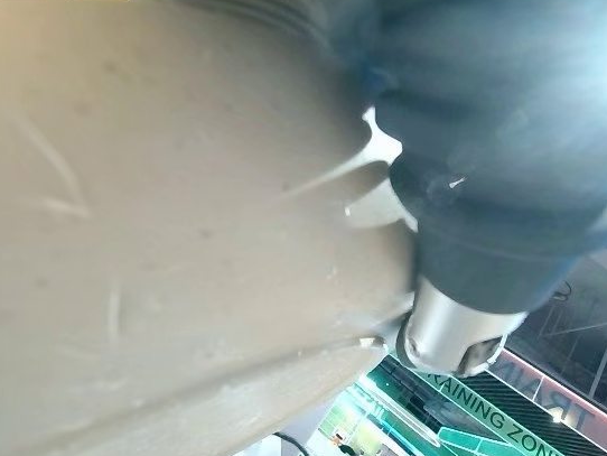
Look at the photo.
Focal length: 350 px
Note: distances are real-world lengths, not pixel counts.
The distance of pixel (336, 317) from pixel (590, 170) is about 2.9 inches.
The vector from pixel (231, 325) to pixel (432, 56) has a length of 2.8 inches.
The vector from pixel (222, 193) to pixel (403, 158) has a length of 1.8 inches.
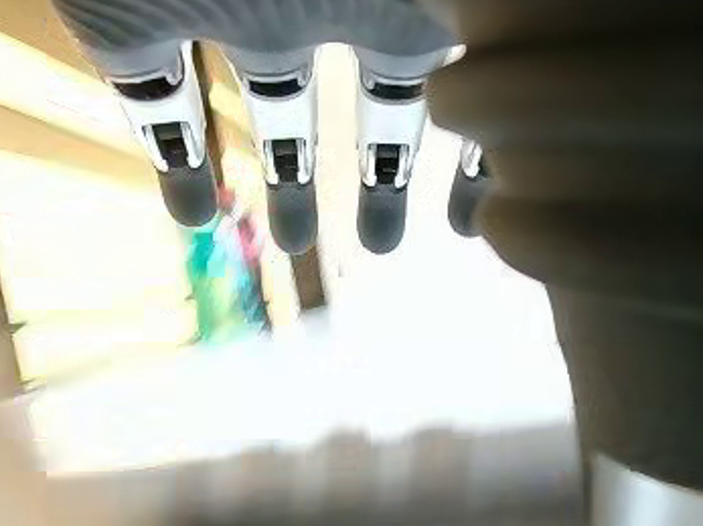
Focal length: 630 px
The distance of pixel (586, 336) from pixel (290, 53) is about 2.7 inches.
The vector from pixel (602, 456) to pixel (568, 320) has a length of 0.7 inches.
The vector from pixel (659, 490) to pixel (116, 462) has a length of 5.5 inches.
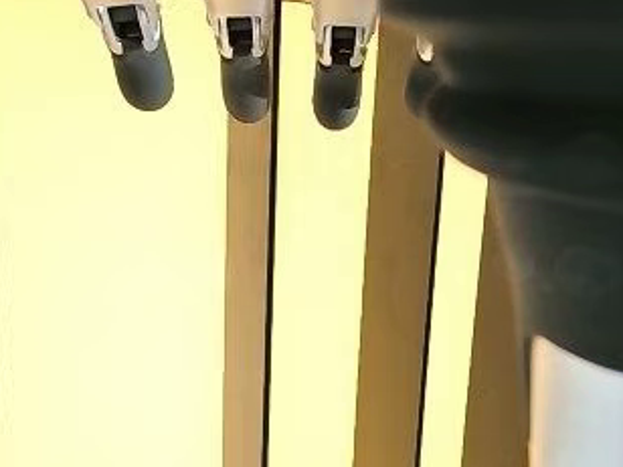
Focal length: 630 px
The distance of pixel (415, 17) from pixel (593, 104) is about 0.8 inches.
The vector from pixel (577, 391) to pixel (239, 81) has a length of 5.6 inches.
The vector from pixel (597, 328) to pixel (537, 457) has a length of 0.9 inches.
